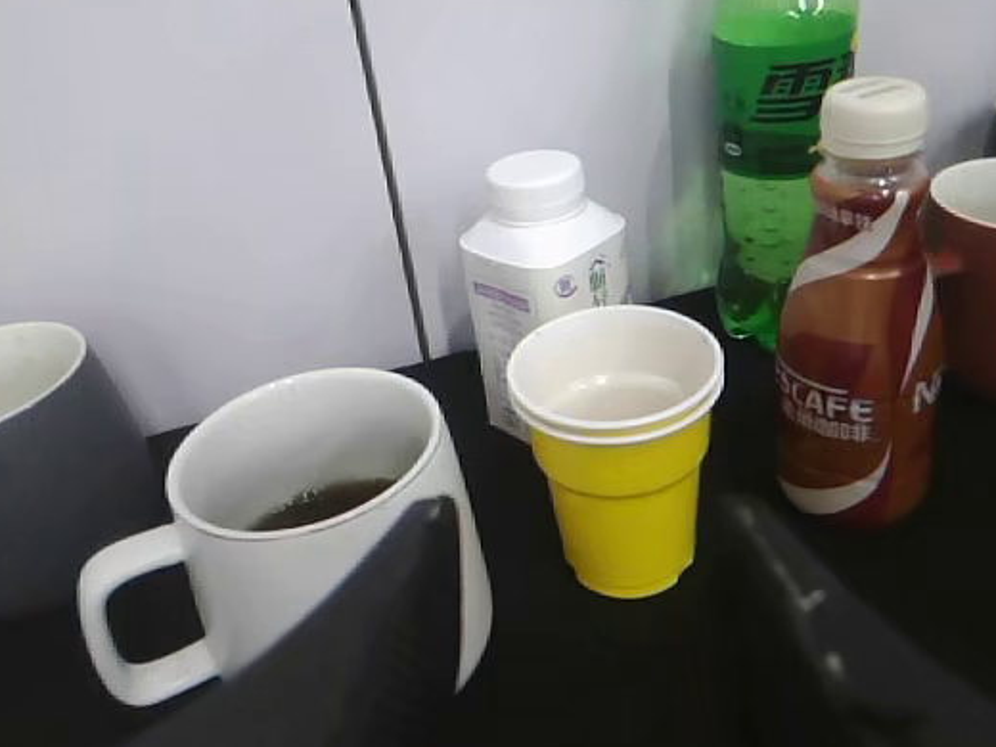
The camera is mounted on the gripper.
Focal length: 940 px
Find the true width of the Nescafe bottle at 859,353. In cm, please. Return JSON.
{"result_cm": 4.6}
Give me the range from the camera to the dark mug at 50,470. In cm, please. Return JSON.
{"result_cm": 32.4}
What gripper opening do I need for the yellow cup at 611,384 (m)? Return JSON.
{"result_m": 0.055}
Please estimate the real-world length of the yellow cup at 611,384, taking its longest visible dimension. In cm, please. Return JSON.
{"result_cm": 9.5}
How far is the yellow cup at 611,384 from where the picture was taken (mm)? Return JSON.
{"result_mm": 339}
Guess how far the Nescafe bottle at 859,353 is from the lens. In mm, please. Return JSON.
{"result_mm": 307}
